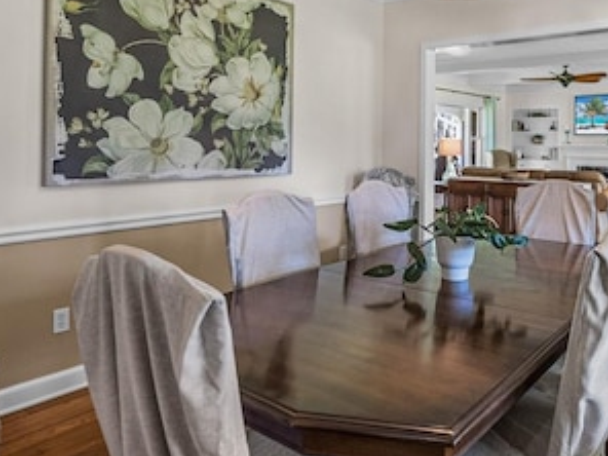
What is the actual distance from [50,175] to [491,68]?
6.75m

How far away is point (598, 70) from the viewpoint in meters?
8.04

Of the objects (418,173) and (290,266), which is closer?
(290,266)

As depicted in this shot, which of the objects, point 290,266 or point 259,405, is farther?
point 290,266

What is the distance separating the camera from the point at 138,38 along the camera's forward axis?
9.60ft

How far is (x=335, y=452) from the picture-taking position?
1.14m

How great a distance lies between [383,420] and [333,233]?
122 inches

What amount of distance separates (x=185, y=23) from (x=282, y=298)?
188cm

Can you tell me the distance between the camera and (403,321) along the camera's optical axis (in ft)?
5.36

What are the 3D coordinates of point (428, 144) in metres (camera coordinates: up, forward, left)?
(0.67, 4.20, -1.00)

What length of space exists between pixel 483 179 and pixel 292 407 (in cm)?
533

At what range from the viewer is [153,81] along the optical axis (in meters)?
3.00

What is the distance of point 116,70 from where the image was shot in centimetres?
287

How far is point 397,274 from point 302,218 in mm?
541

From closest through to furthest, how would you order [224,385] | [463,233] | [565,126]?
[224,385] < [463,233] < [565,126]

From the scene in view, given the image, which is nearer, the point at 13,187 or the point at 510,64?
the point at 13,187

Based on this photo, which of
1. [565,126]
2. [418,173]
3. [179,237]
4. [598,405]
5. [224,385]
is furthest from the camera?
[565,126]

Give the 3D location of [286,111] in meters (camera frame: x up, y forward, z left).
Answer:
(0.78, 3.66, 0.09)

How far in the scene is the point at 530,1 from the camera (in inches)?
135

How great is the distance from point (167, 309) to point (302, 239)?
1.55m

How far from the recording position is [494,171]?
20.6 feet

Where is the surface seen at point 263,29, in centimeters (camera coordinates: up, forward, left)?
(126, 346, 23)

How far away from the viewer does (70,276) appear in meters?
2.94
